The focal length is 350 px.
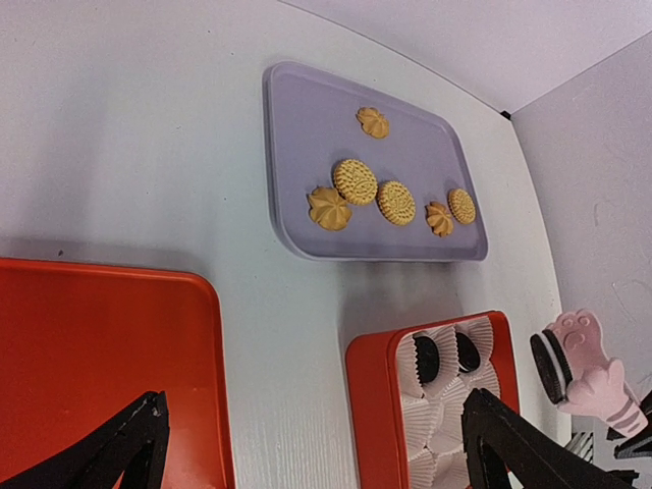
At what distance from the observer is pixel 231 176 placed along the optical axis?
0.280 m

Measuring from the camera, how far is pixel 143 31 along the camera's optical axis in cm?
27.2

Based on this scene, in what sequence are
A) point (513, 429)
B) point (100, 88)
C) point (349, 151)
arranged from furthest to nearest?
point (349, 151) → point (100, 88) → point (513, 429)

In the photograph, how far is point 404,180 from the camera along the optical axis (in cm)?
39.1

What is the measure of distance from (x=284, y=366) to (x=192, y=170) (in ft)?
0.557

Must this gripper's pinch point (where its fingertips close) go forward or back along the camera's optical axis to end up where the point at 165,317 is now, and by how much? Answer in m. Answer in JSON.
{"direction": "forward", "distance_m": 0.125}

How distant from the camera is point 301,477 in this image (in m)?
0.229

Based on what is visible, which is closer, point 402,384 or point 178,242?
point 178,242

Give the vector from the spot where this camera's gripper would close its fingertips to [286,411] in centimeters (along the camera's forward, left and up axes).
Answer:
(15.0, 2.2, -7.9)

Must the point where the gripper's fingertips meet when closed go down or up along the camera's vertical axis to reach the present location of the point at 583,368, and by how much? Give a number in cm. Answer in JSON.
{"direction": "down", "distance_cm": 1.8}

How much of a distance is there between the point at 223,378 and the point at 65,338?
11.1 cm

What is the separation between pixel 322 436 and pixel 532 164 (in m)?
0.718

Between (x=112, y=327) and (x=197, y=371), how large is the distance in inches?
2.55

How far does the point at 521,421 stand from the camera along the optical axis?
0.069 meters

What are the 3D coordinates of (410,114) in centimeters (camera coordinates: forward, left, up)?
(44.4, -12.8, 17.0)

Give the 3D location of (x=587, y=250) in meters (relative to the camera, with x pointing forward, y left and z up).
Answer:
(0.549, -0.543, -0.023)

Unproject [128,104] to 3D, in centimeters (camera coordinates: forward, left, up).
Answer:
(24.7, 15.7, 11.2)

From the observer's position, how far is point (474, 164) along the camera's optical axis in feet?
1.652

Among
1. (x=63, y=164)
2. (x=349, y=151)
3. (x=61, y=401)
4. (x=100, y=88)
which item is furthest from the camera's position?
(x=349, y=151)

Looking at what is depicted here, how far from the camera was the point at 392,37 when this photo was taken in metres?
0.504

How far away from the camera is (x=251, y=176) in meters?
0.288

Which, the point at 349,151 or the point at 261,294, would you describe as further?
the point at 349,151

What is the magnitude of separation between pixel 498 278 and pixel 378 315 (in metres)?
0.241

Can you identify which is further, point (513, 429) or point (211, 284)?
point (211, 284)

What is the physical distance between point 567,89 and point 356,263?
2.281 feet

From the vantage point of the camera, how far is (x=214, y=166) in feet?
0.898

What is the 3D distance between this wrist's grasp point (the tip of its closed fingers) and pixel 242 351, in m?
0.160
